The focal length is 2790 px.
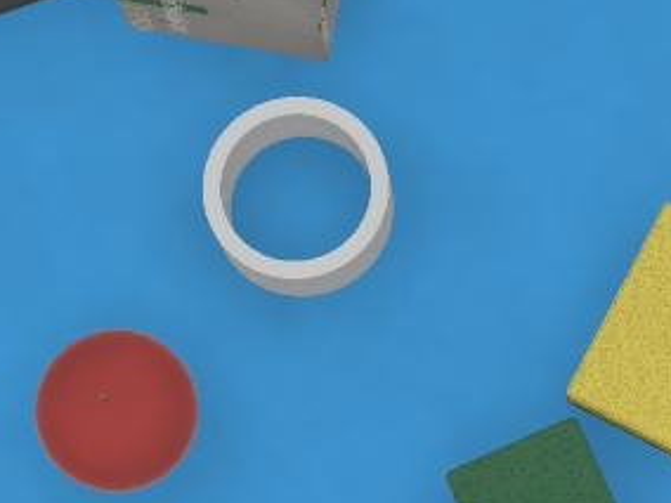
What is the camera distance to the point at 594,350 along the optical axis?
4.576ft

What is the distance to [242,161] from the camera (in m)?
1.440

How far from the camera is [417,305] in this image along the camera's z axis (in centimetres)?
143.0

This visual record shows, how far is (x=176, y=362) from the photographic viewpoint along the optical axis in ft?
4.528

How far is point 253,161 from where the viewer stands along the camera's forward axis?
1452mm

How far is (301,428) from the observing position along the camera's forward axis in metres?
1.422
